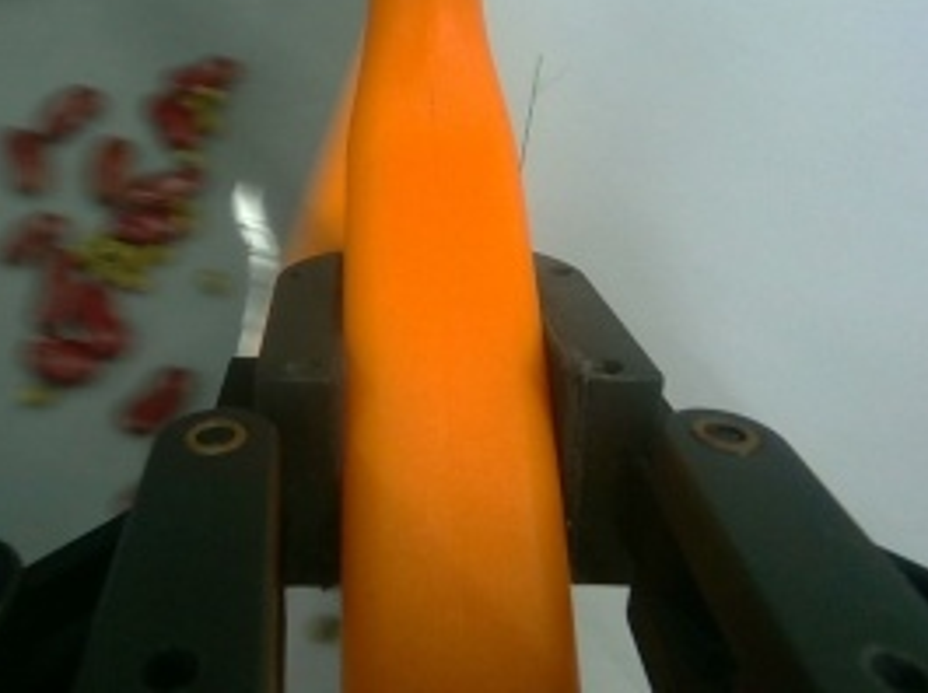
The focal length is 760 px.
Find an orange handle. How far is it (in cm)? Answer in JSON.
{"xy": [456, 624], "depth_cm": 7.0}
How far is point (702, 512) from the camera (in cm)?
6.3
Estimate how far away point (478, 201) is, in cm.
9.5
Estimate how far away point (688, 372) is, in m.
0.150
